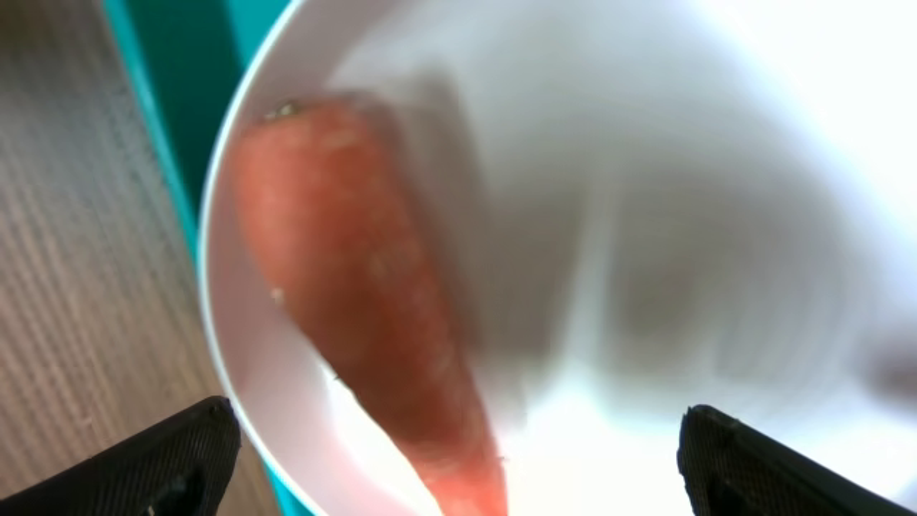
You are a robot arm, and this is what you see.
<question>quick one: does the carrot at [346, 263] move right or left to get to the teal tray at [189, 40]?
A: right
B: left</question>
<answer>B: left</answer>
<question>To narrow the gripper's gap from the white bowl at [664, 177], is a move to the left or to the right needed?
A: right
B: left</question>
<answer>A: right</answer>
<question>On screen, must the carrot at [346, 263] move down or up to reach the white bowl at [664, 177]?
A: up
B: down</question>
<answer>A: up</answer>
<question>For reaching the teal tray at [189, 40], does the white bowl at [664, 177] go up or down in the picture?
A: down
B: up</question>
<answer>B: up</answer>
